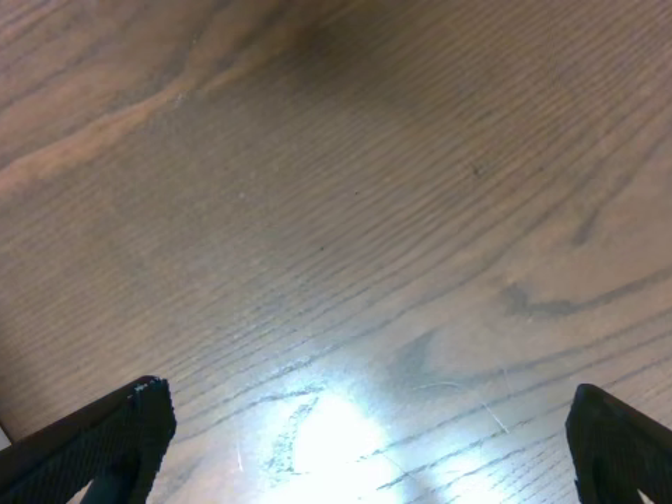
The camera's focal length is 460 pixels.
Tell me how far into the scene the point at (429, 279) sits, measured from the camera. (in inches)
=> 10.2 in from the camera.
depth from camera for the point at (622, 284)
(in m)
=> Around 0.256 m.
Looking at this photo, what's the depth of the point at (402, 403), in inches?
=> Approximately 10.5 in.
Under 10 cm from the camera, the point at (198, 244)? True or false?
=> False.
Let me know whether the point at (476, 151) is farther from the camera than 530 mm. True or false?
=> False.
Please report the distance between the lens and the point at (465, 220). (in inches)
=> 10.1 in, roughly.
